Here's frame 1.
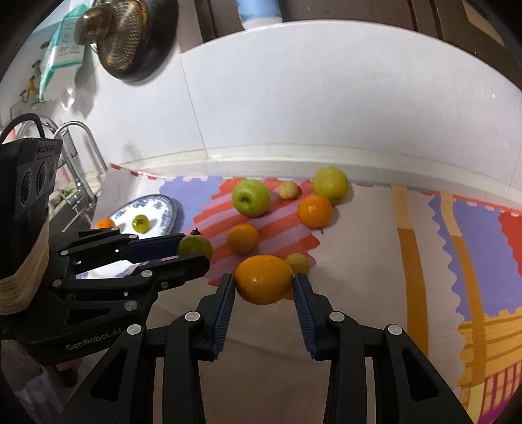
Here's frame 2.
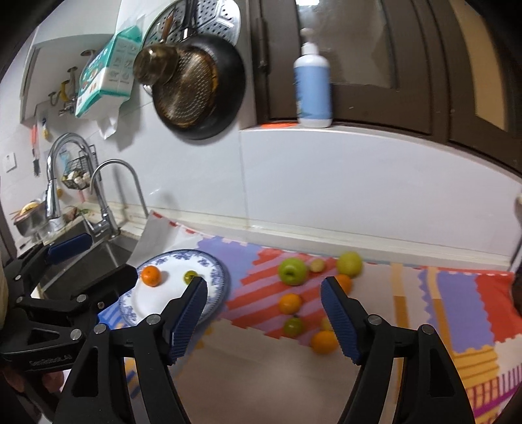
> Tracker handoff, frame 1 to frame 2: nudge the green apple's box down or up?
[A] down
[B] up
A
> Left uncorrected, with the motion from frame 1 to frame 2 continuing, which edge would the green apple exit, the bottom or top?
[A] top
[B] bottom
B
